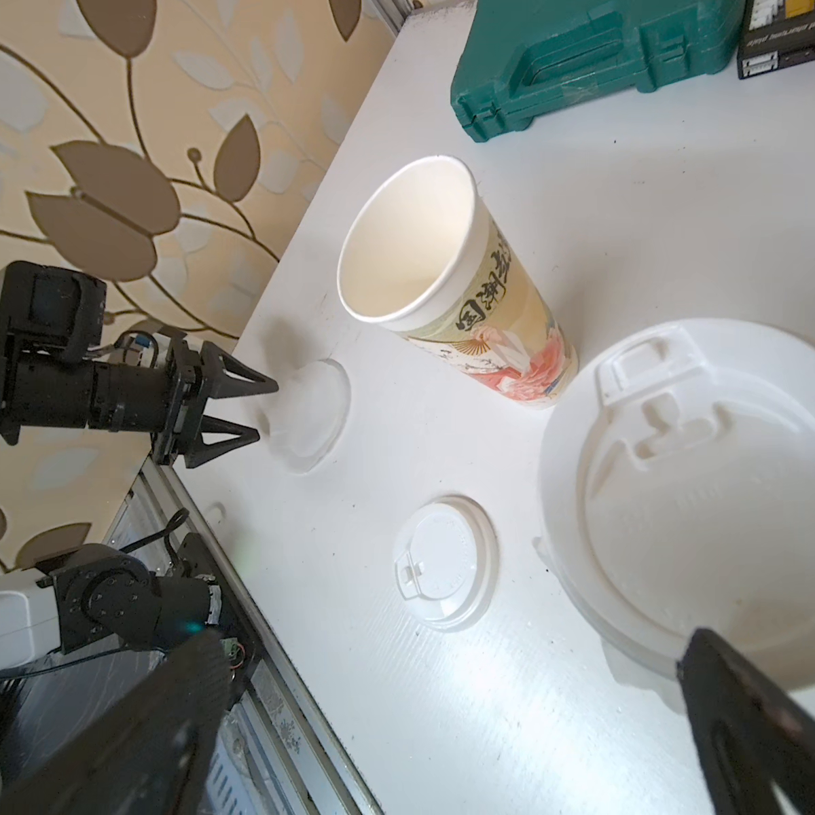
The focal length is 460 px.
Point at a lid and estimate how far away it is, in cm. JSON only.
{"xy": [736, 513], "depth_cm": 10.8}
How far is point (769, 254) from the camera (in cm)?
28.9
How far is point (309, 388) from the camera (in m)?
0.521
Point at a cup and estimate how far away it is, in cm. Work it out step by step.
Position in the image: (428, 250)
Edges: (378, 189), (496, 391)
Apparent span = √((496 − 378)² + (391 − 189)²) = 234 px
Physical span ≈ 13.4 cm
Distance = focal length × physical span / apparent span = 460 × 13.4 / 234 = 26.3 cm
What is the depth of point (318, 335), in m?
0.545
